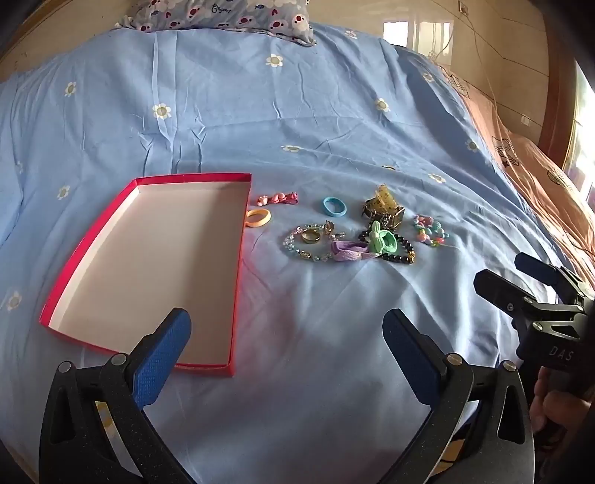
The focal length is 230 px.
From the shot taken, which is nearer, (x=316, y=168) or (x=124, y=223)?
(x=124, y=223)

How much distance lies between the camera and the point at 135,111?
0.385 meters

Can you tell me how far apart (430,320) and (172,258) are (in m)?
0.272

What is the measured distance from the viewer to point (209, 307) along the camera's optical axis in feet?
0.646

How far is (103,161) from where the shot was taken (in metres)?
0.391

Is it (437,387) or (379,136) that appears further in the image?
(379,136)

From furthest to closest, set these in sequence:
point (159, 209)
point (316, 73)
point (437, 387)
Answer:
point (316, 73)
point (159, 209)
point (437, 387)

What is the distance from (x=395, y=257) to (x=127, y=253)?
1.052 ft

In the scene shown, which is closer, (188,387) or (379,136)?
(188,387)

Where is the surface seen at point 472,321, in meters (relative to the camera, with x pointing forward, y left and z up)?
(0.164, -0.186, -0.077)

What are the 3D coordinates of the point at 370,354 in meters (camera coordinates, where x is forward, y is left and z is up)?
(0.155, -0.065, -0.084)

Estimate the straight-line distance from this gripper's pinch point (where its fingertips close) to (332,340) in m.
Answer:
0.067

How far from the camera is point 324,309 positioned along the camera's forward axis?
0.630ft

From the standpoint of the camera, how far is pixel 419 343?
73mm

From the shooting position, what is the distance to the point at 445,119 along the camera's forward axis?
0.524 meters

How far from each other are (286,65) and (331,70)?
0.429 feet

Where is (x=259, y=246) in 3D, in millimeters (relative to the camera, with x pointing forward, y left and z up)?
(260, 31, -2)

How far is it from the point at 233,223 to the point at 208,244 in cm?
4.7

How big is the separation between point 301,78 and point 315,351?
629mm

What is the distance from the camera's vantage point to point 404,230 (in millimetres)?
287

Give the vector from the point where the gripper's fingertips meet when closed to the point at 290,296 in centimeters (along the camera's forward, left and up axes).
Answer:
(7.5, -0.4, -1.2)

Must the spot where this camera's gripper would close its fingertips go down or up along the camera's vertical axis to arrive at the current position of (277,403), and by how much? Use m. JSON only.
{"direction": "down", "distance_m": 0.076}

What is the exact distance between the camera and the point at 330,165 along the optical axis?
1.345 feet

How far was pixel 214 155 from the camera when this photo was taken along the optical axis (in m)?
0.441

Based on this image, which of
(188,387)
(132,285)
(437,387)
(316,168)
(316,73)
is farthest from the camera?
(316,73)

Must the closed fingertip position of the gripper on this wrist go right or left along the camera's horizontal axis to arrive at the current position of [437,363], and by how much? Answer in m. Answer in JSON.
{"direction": "right", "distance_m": 0.054}

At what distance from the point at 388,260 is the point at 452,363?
194 mm
